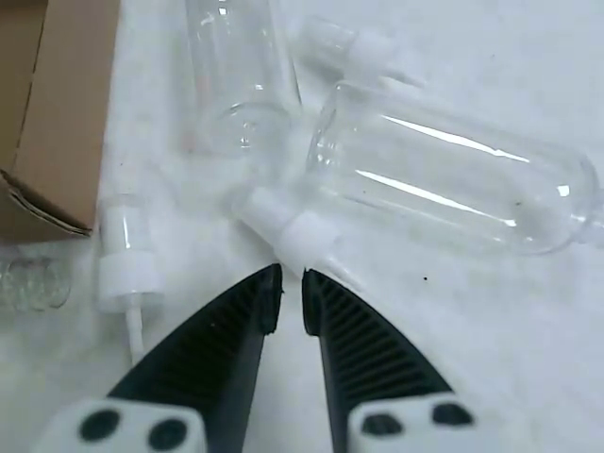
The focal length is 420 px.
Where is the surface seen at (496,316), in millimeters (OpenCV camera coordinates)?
(74, 36, 169)

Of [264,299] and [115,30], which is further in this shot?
[115,30]

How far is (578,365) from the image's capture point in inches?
6.39

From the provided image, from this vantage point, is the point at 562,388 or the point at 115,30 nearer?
the point at 562,388

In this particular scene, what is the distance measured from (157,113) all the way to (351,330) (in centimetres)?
14.9

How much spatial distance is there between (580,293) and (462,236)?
5.0 centimetres

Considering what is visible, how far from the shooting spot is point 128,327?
0.162 metres

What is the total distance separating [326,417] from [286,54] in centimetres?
16.2

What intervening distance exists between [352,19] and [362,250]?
0.126 meters

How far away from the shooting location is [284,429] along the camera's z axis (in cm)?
15.6

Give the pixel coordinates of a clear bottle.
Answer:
[454,179]

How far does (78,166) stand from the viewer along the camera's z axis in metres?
0.174

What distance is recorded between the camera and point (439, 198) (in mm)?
185

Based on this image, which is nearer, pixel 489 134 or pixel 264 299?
pixel 264 299

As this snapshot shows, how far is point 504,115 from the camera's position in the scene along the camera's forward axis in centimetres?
20.0

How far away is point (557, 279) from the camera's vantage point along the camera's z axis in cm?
17.3

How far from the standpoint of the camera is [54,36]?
159 millimetres

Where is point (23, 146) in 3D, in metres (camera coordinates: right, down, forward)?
(-0.092, -0.026, 0.137)
